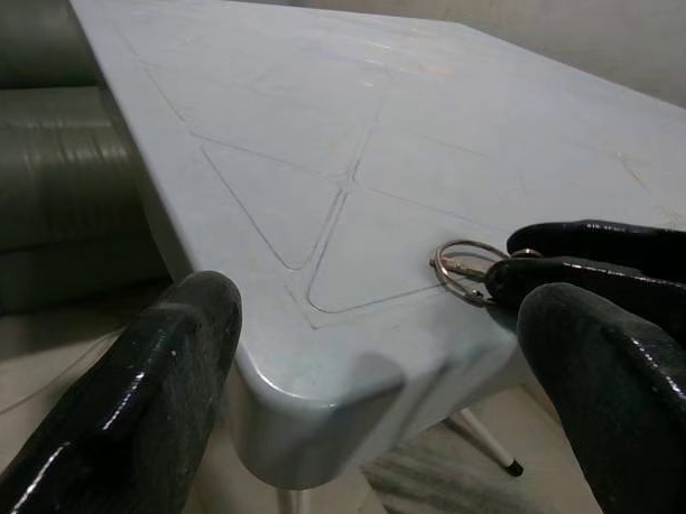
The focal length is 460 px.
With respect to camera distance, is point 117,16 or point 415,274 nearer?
point 415,274

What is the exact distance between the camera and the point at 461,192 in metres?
0.278

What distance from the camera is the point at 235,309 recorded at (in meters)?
0.098

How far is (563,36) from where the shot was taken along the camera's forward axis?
0.919 metres

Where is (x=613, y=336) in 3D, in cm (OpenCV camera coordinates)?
(4.4, 1.3, 7.3)

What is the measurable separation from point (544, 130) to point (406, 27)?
20.02 inches

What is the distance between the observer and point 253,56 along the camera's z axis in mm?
487

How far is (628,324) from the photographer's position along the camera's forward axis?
75mm

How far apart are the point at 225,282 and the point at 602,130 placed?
46.1cm

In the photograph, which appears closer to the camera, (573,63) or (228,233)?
(228,233)

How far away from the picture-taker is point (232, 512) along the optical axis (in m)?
0.792

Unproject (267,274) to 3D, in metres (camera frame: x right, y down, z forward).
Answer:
(-0.031, 0.007, 0.185)

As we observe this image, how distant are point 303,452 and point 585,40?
1021mm

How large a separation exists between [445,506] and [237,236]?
2.752 ft

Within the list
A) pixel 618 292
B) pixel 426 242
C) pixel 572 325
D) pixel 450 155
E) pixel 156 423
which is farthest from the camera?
pixel 450 155

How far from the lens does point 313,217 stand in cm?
22.8

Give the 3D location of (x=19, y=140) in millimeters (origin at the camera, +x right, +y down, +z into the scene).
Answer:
(-610, -220, 865)

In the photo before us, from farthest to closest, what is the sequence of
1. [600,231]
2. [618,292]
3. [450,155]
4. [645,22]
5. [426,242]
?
[645,22], [450,155], [426,242], [600,231], [618,292]

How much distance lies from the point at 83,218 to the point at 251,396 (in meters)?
0.902

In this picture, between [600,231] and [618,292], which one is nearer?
[618,292]

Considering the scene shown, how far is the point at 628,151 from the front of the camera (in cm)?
39.7

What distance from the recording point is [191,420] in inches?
2.93

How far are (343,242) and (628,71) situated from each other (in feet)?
2.999
